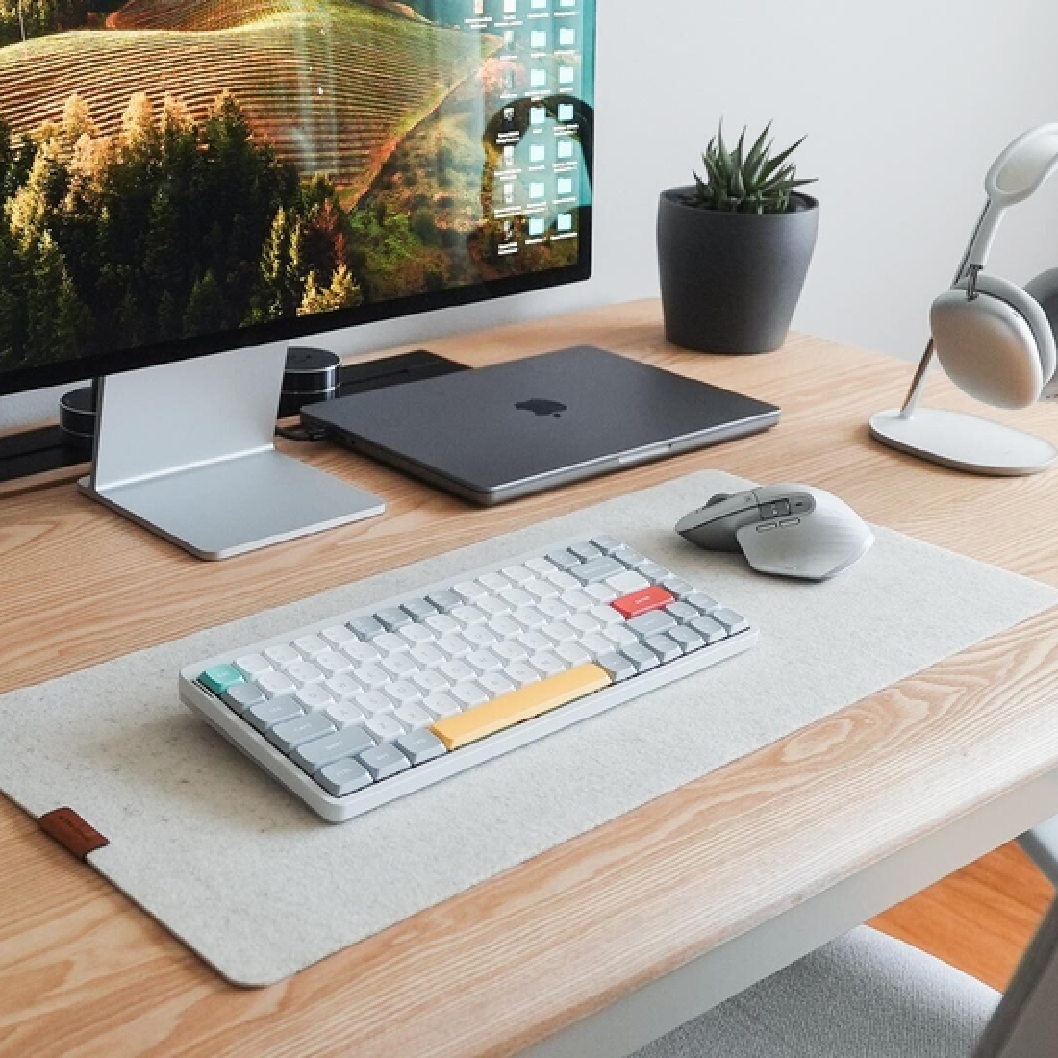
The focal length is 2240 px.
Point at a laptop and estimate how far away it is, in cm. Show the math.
Pixel: (535, 424)
Edges: (308, 428), (781, 412)
Size in pixels = sqrt((781 - 308)^2 + (428 - 412)^2) = 473 px
True size ≈ 32.5 cm
Depth = focal length * true size / size in pixels = 2240 * 32.5 / 473 = 153.9 cm
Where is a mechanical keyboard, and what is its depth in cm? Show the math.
Pixel: (458, 670)
Edges: (222, 733), (735, 612)
Size in pixels = sqrt((735 - 222)^2 + (733 - 612)^2) = 527 px
True size ≈ 27.9 cm
Depth = focal length * true size / size in pixels = 2240 * 27.9 / 527 = 118.6 cm
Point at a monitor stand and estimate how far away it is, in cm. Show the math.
Pixel: (210, 458)
Edges: (99, 408), (383, 512)
Size in pixels = sqrt((383 - 99)^2 + (512 - 408)^2) = 302 px
True size ≈ 19.3 cm
Depth = focal length * true size / size in pixels = 2240 * 19.3 / 302 = 143.2 cm
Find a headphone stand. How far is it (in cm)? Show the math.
Pixel: (960, 437)
Edges: (878, 414), (1055, 462)
Size in pixels = sqrt((1055 - 878)^2 + (462 - 414)^2) = 183 px
True size ≈ 12.5 cm
Depth = focal length * true size / size in pixels = 2240 * 12.5 / 183 = 153.0 cm
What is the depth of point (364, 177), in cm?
139.8
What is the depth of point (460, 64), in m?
1.42
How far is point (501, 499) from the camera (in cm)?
143.4
